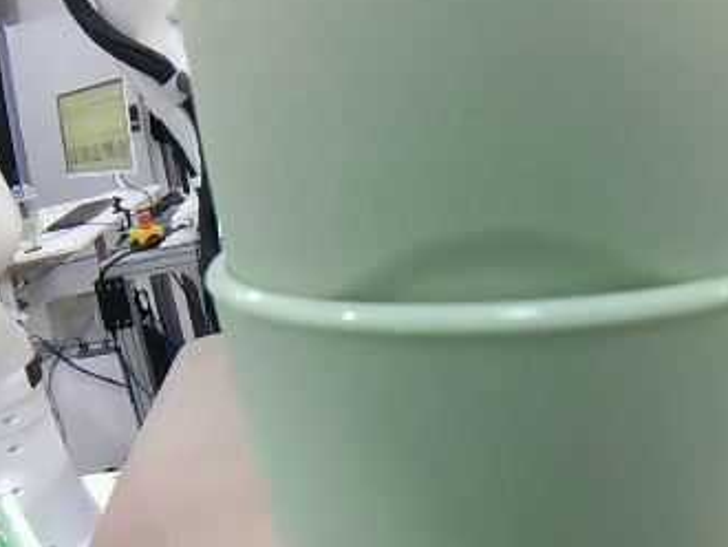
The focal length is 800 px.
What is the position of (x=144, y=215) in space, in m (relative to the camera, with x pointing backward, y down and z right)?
(-2.751, -0.217, -0.784)

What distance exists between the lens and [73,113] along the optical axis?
338.7 cm

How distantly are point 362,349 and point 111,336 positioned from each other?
2.553 m

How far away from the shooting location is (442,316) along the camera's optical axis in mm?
66

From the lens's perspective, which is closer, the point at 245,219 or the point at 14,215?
the point at 245,219

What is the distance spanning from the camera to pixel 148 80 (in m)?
0.758

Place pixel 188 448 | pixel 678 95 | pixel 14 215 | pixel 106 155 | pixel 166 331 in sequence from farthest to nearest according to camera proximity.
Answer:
pixel 106 155, pixel 166 331, pixel 14 215, pixel 188 448, pixel 678 95

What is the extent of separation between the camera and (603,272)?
0.209 ft

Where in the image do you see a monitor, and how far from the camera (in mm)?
(93, 126), 3309 mm

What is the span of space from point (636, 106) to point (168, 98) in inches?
29.41

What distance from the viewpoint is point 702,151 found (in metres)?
0.062

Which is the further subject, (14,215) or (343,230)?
(14,215)

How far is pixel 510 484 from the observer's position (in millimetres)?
69

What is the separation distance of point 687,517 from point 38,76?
4.652m

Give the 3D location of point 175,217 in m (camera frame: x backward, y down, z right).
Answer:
(-2.570, -0.192, -0.626)

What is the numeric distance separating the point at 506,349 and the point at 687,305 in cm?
1.6

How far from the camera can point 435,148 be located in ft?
0.208

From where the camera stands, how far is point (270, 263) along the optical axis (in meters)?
0.075
